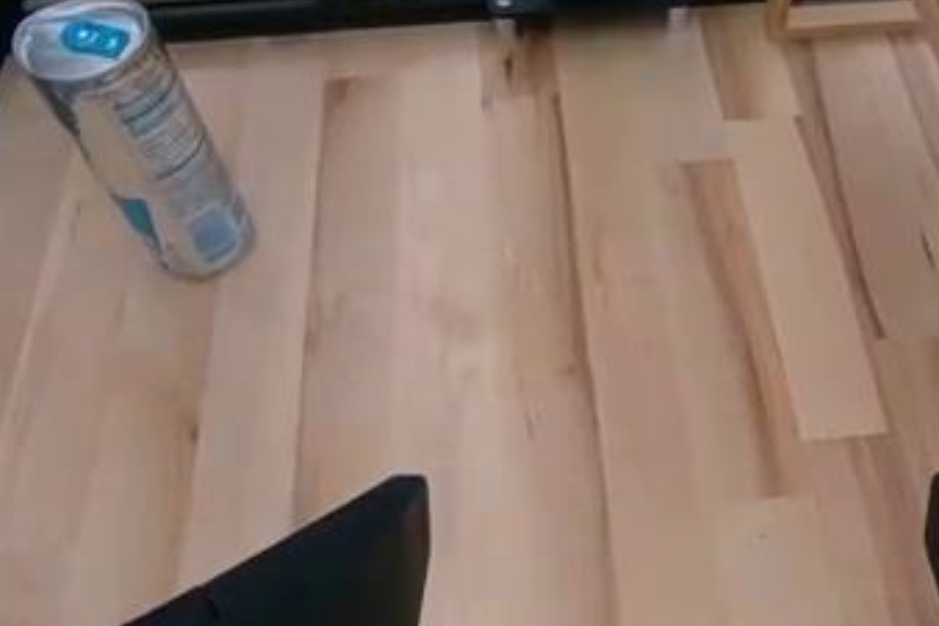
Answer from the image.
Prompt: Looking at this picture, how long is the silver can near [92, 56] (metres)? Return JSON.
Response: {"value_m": 0.137}

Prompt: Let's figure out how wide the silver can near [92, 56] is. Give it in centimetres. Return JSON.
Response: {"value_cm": 5.1}

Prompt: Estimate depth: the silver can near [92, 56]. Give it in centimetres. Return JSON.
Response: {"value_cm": 34.9}

